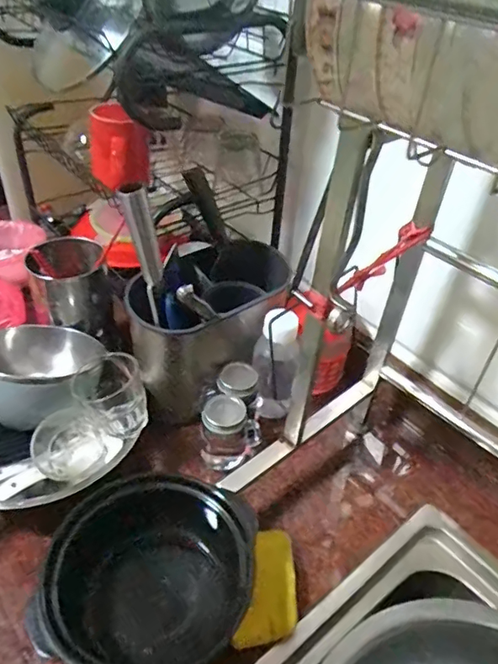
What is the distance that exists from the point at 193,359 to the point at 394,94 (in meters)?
0.449

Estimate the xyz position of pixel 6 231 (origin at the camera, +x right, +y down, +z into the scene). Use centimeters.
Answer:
(-43.8, -18.2, 92.3)

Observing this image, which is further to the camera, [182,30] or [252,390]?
[252,390]

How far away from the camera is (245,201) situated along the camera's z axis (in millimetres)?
703

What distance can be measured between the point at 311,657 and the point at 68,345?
43.3 centimetres

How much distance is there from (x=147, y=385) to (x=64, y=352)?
11.2 cm

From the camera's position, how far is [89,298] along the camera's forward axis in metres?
0.701

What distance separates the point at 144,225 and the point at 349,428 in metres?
0.386

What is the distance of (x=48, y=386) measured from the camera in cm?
54.3

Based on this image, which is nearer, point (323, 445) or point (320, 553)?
point (320, 553)

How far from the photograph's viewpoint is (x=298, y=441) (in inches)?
21.89

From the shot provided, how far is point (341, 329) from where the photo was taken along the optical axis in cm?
41.8

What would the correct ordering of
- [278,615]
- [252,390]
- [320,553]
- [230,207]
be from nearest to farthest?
[278,615], [320,553], [252,390], [230,207]

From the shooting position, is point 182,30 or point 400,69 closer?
point 400,69

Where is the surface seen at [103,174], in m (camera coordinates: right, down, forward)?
(-0.192, -0.207, 0.671)

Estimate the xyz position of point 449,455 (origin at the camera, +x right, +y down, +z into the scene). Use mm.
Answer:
(261, 161, 663)

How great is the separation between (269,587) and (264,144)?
1.740 feet

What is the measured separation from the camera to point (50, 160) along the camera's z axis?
2.623ft

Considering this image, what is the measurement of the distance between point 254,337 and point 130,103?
1.031 feet

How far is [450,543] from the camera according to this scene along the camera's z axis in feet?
1.887

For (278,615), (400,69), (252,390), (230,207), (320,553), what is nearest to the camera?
(400,69)

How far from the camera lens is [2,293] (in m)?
0.750

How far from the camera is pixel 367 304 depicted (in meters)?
0.647
